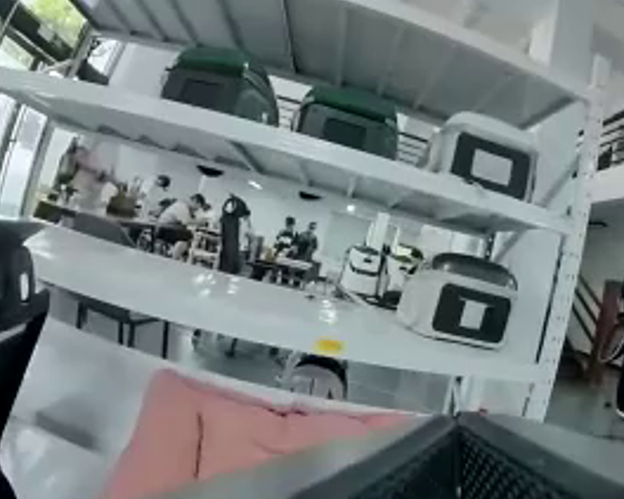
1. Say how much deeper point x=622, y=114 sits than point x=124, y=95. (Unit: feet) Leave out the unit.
7.6
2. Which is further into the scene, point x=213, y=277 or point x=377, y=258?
point x=377, y=258
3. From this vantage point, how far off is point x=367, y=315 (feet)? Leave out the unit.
3.8
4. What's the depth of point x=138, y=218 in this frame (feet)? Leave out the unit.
11.4
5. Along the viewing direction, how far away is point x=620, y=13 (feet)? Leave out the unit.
3.9
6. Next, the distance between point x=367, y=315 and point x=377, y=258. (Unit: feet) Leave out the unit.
15.8
